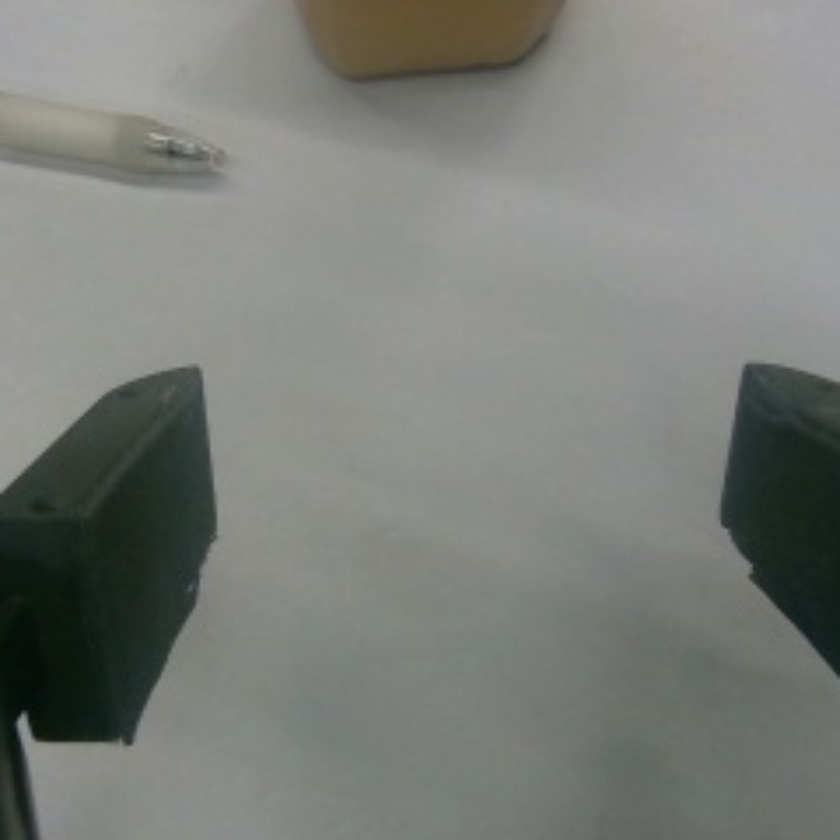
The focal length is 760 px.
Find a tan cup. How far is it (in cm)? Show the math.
Location: (376, 36)
Edge pixels: (313, 38), (540, 38)
Size in pixels = 540 - 313 = 227 px
Actual size: about 5.3 cm
Distance from the camera = focal length * actual size / size in pixels = 760 * 5.3 / 227 = 17.7 cm
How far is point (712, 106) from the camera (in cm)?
17.7
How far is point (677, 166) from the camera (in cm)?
16.8
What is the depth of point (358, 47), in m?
0.173
